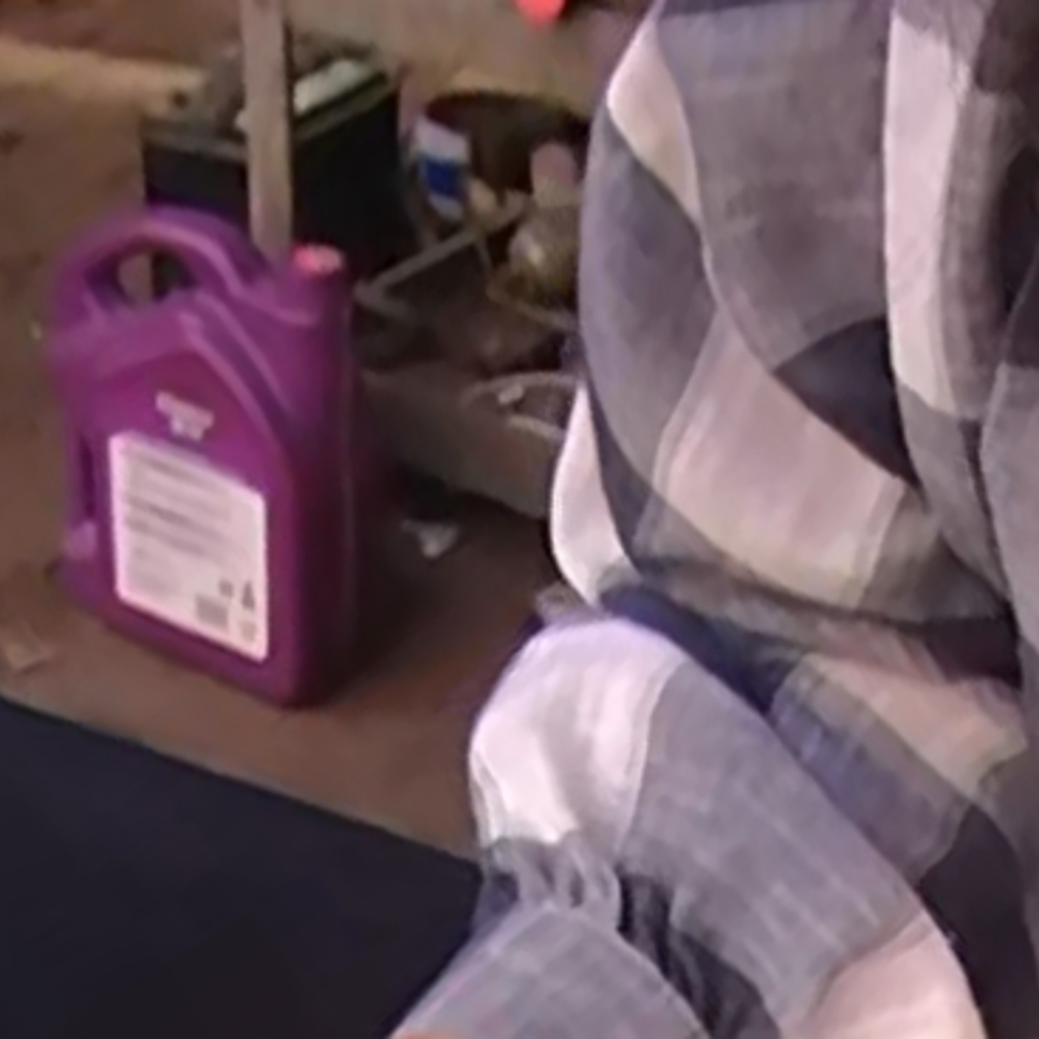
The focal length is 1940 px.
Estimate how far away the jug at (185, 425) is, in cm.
127.0
